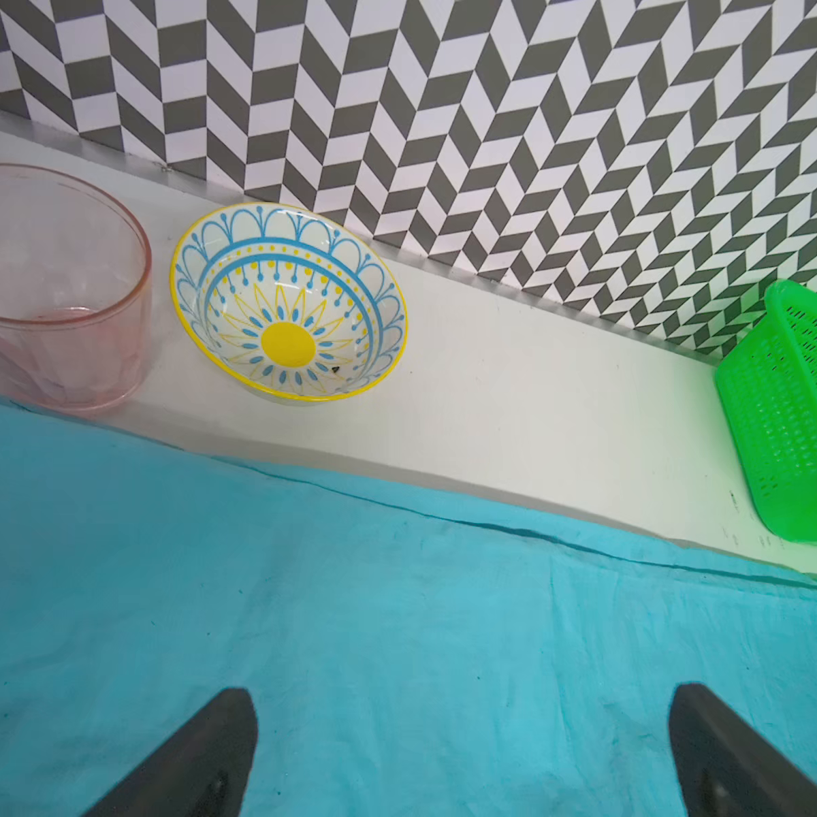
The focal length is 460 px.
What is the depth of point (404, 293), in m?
0.381
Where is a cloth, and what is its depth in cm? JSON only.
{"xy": [18, 580], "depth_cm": 19.7}
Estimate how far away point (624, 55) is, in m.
0.290
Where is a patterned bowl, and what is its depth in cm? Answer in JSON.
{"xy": [290, 304], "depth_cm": 31.2}
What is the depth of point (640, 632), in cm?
33.4
